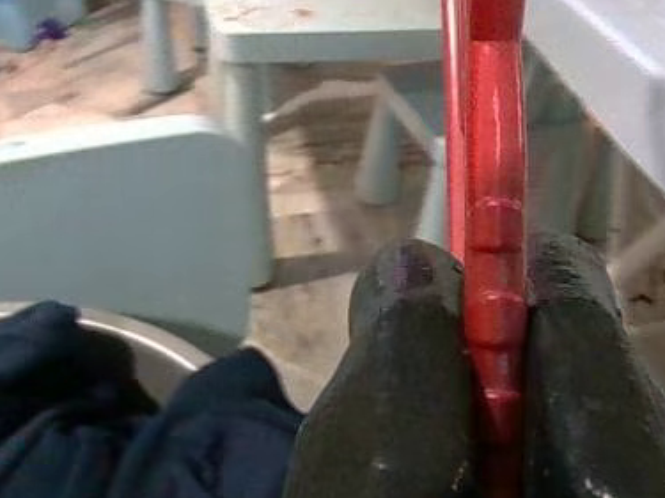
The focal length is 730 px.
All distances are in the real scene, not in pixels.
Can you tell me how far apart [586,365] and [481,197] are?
0.83 inches

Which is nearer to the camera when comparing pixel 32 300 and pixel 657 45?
pixel 657 45

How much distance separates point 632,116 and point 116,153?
28.3cm

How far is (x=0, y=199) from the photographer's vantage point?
1.362 ft

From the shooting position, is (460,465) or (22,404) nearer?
(460,465)

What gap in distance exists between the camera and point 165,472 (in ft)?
0.95

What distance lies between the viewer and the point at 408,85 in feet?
3.98

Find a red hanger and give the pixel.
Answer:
[490,77]

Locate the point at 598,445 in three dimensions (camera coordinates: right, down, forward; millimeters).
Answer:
(21, 16, 56)

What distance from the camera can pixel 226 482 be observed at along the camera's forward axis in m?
0.29

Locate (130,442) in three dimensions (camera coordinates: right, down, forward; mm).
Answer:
(-79, 77, 300)

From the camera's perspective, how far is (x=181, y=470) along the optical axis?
0.948 ft

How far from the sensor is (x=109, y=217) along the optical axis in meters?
0.44

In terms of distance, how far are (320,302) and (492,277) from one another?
3.750 ft

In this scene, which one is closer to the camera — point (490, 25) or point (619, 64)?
point (490, 25)

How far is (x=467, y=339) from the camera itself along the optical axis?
0.07m

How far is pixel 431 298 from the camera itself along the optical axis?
0.07m

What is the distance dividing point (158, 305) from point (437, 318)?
1.410 feet
